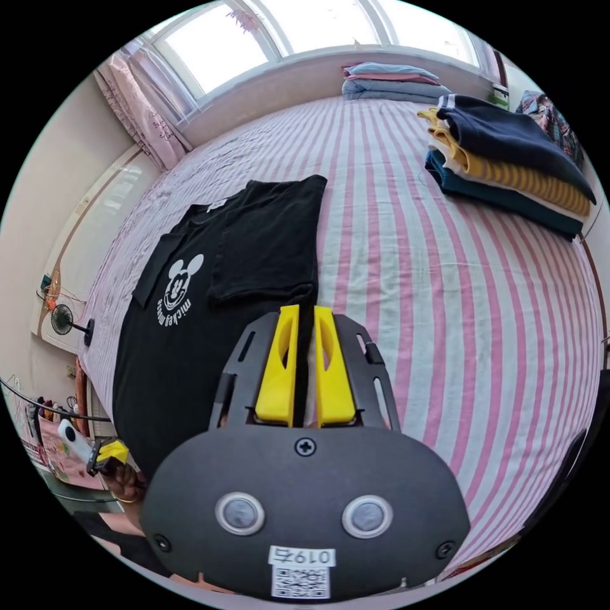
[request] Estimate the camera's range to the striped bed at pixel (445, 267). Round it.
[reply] Around 5 in.
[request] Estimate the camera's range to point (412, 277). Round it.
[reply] Around 6 in.
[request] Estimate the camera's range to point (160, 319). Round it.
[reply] Around 9 in.
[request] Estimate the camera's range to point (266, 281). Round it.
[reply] Around 7 in.
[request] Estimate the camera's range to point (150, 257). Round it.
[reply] Around 14 in.
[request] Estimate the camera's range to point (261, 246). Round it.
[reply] Around 8 in.
